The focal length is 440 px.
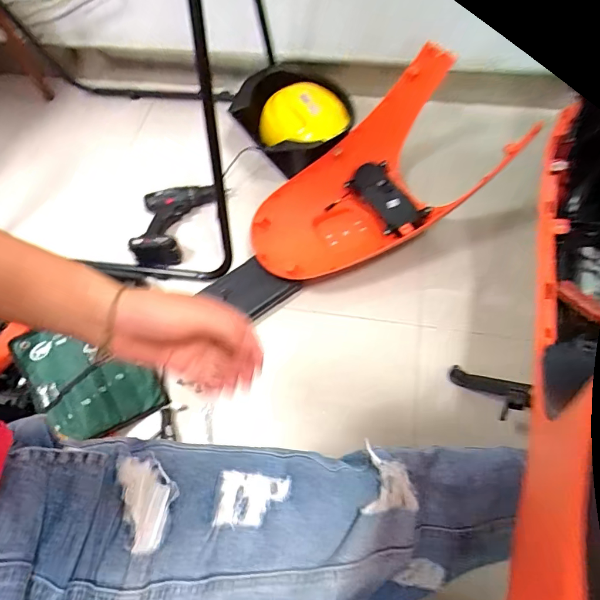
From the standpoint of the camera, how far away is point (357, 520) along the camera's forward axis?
0.426 metres

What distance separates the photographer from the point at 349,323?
34.38 inches

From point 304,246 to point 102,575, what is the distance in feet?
2.415

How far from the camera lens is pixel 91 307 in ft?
1.092

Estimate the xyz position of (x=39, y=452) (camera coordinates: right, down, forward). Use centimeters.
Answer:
(-19.9, 11.6, 33.2)

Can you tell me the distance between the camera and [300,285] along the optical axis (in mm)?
891

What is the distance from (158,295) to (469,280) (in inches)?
34.14

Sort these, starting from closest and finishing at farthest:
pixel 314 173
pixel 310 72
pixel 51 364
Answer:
pixel 51 364 < pixel 314 173 < pixel 310 72

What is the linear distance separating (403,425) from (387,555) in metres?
0.440

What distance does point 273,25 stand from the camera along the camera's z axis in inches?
43.80

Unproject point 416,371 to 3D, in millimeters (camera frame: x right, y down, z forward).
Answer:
(228, 140, 853)

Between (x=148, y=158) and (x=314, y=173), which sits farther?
(x=148, y=158)

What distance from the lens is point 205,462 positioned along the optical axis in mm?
416

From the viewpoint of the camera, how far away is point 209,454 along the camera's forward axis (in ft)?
1.411

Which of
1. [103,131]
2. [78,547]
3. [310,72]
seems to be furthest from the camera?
[103,131]

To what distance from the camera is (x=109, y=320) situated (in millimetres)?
337

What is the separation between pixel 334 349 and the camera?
34.77 inches

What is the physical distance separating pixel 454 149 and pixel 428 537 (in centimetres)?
89.0

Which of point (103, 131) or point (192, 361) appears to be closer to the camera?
point (192, 361)

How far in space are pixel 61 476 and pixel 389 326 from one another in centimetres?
63.7

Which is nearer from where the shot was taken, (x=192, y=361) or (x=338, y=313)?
(x=192, y=361)

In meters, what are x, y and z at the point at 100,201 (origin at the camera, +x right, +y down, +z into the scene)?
(-0.691, -0.342, 1.508)

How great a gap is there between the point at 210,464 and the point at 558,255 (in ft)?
1.998
